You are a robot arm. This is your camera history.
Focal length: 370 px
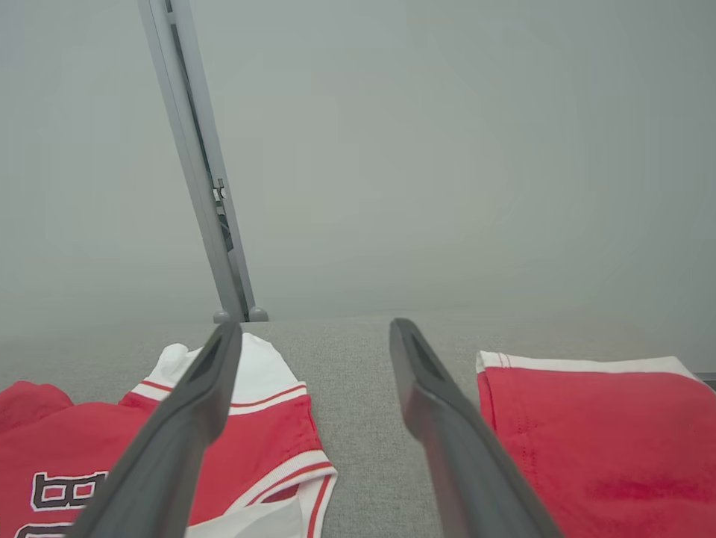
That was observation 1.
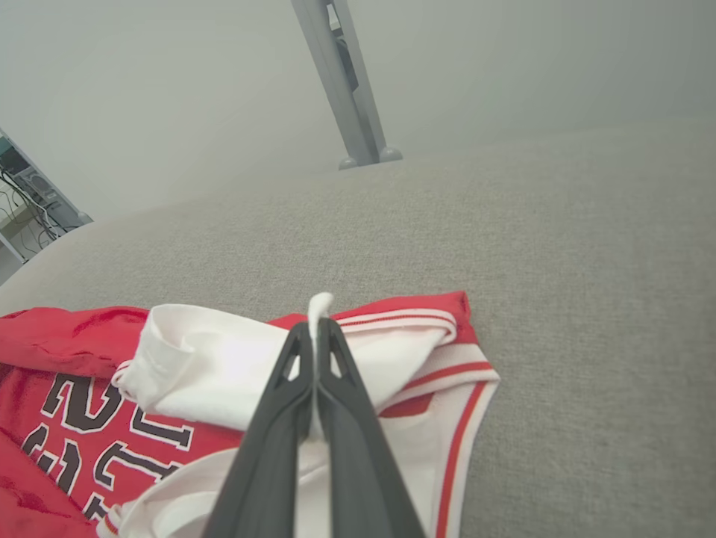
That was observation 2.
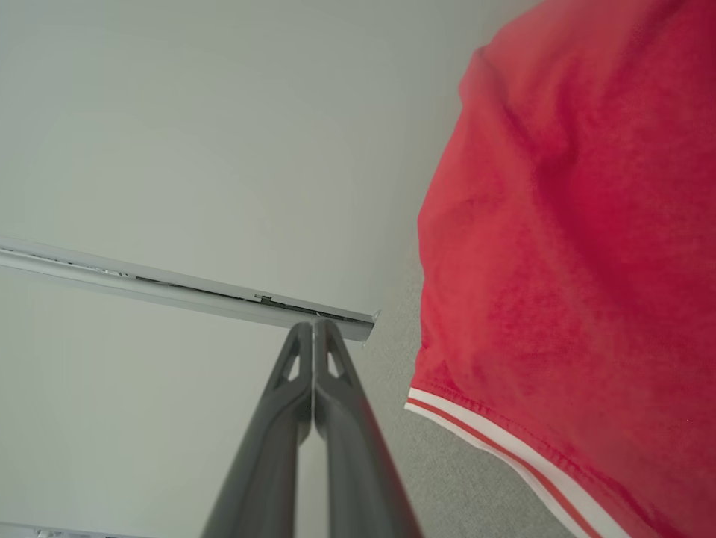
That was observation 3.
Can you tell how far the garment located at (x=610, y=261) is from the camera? 12.7 cm
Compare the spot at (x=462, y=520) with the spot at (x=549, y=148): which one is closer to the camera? the spot at (x=549, y=148)
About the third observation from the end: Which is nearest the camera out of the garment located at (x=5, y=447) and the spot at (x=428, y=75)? the garment located at (x=5, y=447)
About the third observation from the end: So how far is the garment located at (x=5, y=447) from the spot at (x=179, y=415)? 30.1 cm
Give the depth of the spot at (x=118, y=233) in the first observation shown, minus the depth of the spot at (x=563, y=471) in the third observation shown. 57.6 cm
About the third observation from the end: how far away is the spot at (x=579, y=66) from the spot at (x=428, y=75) 22.7 cm
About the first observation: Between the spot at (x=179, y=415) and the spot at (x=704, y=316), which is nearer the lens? the spot at (x=179, y=415)
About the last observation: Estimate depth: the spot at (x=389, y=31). 60.0 cm
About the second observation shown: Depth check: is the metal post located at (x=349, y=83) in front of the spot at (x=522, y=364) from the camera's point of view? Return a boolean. false
